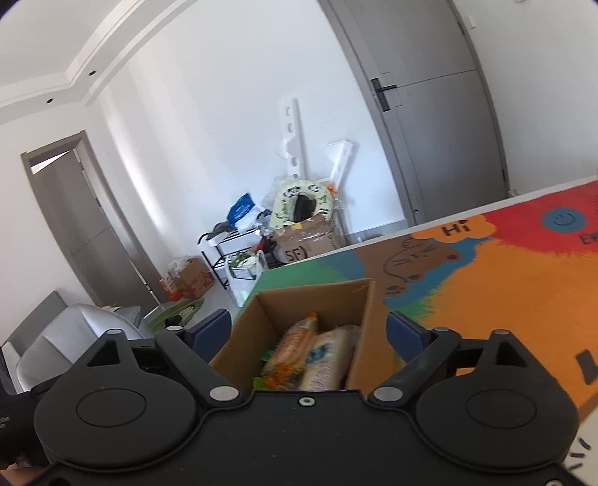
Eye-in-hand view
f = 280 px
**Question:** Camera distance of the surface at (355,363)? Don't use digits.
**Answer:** nineteen centimetres

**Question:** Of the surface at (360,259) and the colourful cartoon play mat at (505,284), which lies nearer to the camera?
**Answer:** the colourful cartoon play mat at (505,284)

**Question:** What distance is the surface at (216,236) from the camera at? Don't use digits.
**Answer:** two hundred twelve centimetres

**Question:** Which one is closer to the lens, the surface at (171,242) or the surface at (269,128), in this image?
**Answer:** the surface at (269,128)

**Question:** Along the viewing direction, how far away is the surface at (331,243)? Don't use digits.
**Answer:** one hundred eighty-one centimetres

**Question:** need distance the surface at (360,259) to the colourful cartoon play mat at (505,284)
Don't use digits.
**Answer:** twenty-seven centimetres

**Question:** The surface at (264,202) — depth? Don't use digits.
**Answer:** one hundred seventy-eight centimetres

